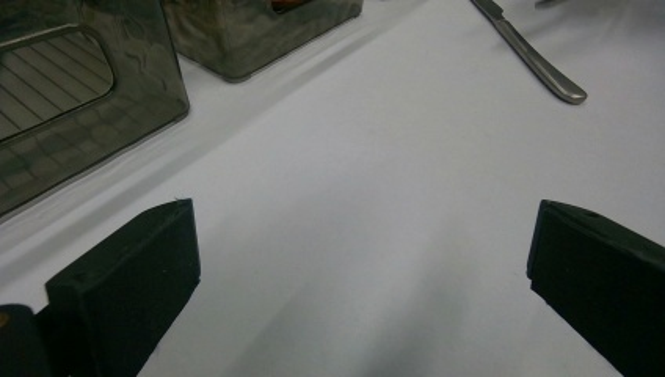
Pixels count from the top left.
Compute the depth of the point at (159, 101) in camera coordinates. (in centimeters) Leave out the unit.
17.5
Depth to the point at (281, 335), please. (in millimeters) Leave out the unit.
125
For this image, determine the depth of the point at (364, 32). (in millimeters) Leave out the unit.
277
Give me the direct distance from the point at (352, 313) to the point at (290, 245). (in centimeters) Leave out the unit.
3.9
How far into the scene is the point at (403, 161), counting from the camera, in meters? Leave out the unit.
0.188
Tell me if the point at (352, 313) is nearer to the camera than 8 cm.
No.
